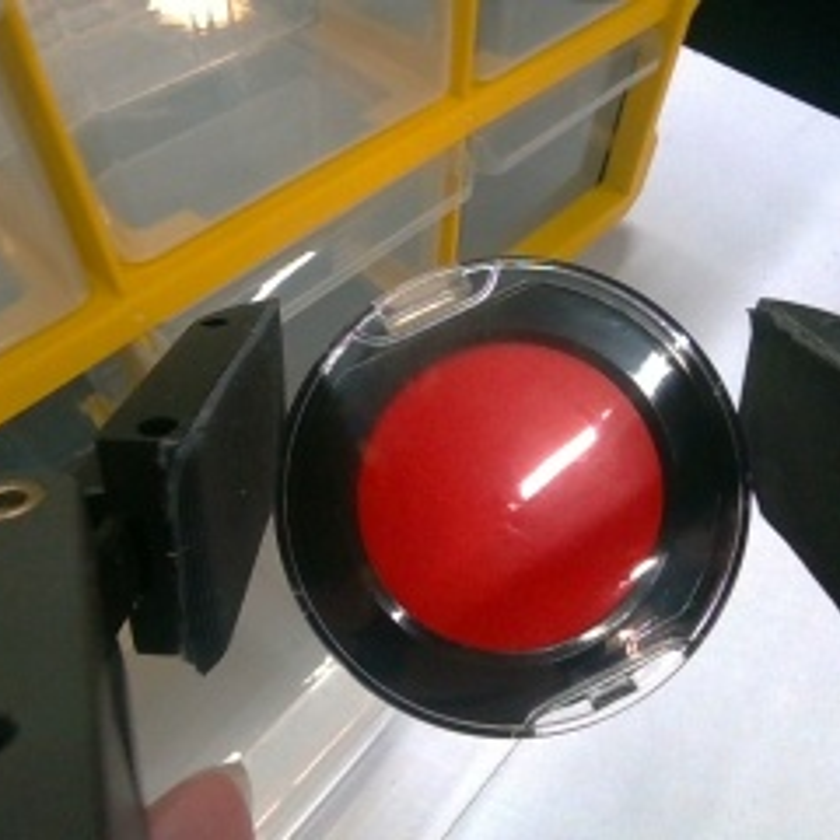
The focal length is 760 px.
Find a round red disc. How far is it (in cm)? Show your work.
Location: (509, 481)
Opposite edges: (511, 344), (511, 652)
Size in the image = 652 - 344 = 308 px
Real size: about 3.6 cm
Depth = focal length * real size / size in the image = 760 * 3.6 / 308 = 8.9 cm
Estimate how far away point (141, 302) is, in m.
0.177
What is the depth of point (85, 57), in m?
0.142
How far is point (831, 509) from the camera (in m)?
0.087
